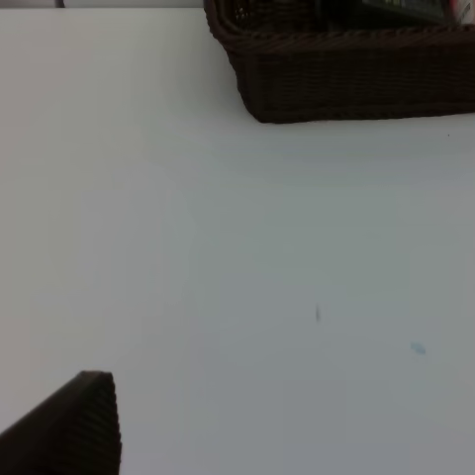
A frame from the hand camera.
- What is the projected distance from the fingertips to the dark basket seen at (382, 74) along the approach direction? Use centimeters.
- About 40.6 cm.
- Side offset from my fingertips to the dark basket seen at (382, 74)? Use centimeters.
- 7.6 cm to the right.
